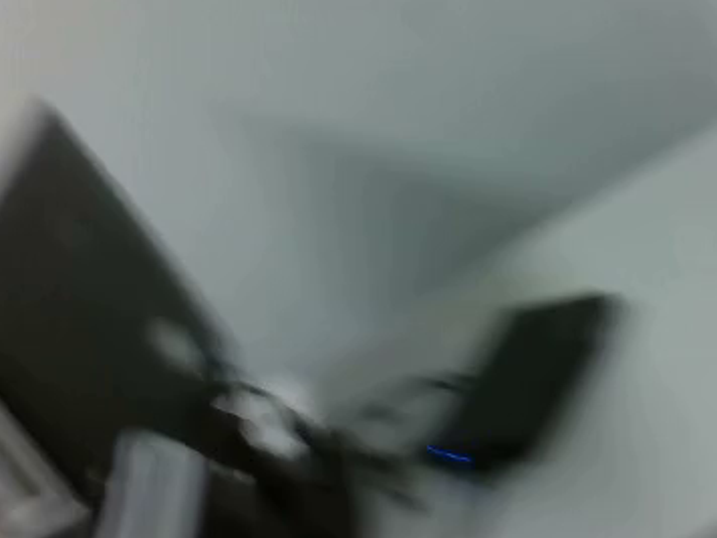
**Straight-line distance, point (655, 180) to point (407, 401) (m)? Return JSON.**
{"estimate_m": 0.337}

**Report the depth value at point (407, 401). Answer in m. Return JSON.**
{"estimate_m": 1.102}

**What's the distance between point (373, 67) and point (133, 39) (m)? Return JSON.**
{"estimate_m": 0.219}

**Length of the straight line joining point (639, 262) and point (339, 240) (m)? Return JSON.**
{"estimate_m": 0.299}

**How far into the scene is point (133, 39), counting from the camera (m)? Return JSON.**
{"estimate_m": 1.082}

